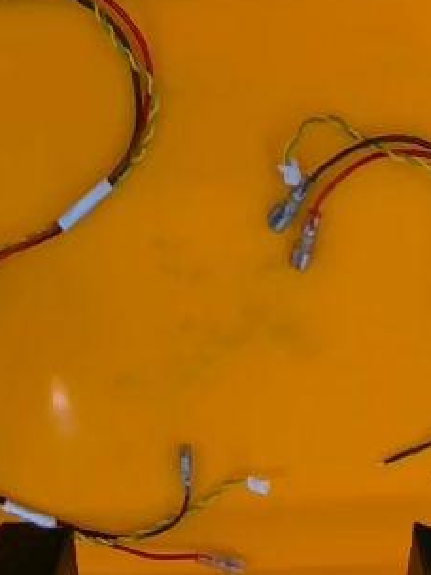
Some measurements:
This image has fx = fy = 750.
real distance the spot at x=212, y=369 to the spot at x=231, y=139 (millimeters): 94
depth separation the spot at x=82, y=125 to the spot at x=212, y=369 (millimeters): 49
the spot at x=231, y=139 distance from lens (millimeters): 243
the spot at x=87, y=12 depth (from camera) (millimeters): 223
